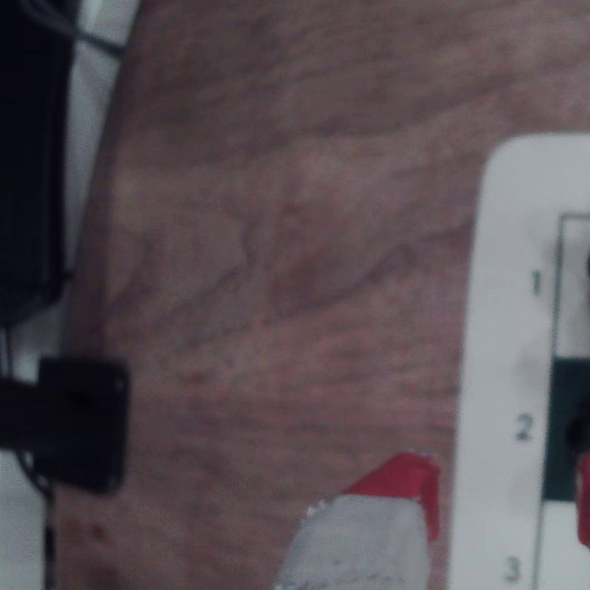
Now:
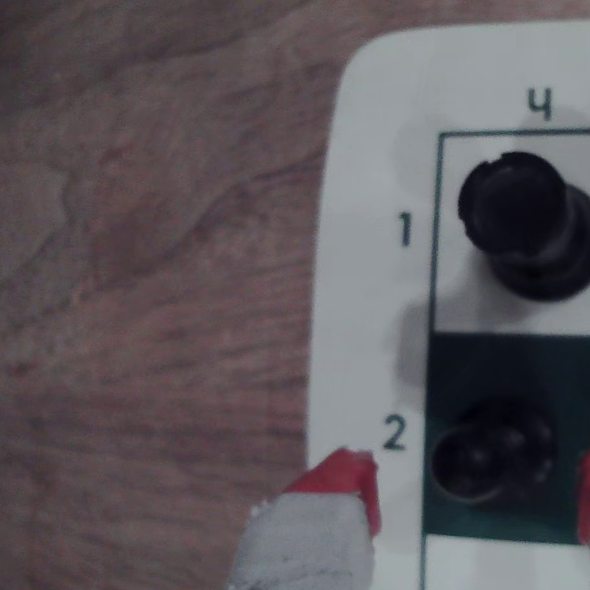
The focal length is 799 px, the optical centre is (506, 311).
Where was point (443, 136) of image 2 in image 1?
[563, 217]
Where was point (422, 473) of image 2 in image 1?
[544, 457]
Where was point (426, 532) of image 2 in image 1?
[544, 501]
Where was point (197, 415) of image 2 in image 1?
[366, 414]
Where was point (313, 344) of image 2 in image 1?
[465, 362]
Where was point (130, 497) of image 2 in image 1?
[300, 478]
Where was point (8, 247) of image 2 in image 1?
[184, 277]
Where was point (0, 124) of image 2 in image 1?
[169, 174]
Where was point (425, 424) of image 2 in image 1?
[547, 421]
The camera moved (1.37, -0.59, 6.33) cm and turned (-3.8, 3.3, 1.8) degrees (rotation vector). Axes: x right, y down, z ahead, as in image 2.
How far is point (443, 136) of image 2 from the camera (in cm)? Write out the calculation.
In image 1: (563, 217)
Lens distortion: small
With the camera's turn undone = (563, 217) rotated by (3.8, -3.3, -1.8) degrees = (513, 162)
Shift in x = 513 − 443 = 70 px
Pixels from centre = 513 − 506 = 7 px
Depth = (focal length × move right − pixels from centre × move ahead) ÷ shift = (799 × 1.37 − 7 × 6.33) ÷ 70 = (1094.63 − 44.31) ÷ 70 = 1050.32 ÷ 70 = 15.0 cm
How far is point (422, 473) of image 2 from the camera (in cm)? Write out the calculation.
In image 1: (544, 457)
Lens distortion: small
With the camera's turn undone = (544, 457) rotated by (3.8, -3.3, -1.8) degrees = (501, 402)
Shift in x = 501 − 422 = 79 px
Pixels from centre = 501 − 506 = -5 px
Depth = (focal length × move right − pixels from centre × move ahead) ÷ shift = (799 × 1.37 − (-5) × 6.33) ÷ 79 = (1094.63 − (-31.65)) ÷ 79 = 1126.28 ÷ 79 = 14.3 cm
